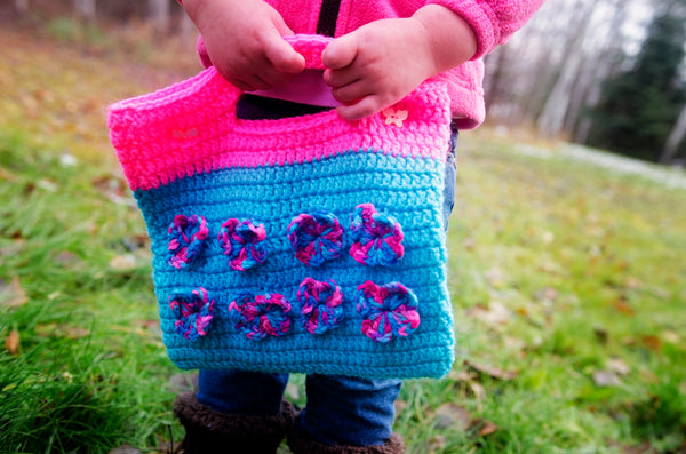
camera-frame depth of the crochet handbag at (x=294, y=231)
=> 15.8 inches, roughly.
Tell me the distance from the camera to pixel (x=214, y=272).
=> Pixel (x=214, y=272) sits about 16.9 inches away.
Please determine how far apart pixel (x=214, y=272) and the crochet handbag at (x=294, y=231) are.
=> It's about 2.9 inches.
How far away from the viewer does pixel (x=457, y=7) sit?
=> Maybe 14.8 inches.
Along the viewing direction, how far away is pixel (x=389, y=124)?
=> Depth: 15.7 inches.
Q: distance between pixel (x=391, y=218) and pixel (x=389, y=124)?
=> Somewhere around 2.6 inches.
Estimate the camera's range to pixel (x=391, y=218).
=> 14.9 inches from the camera.
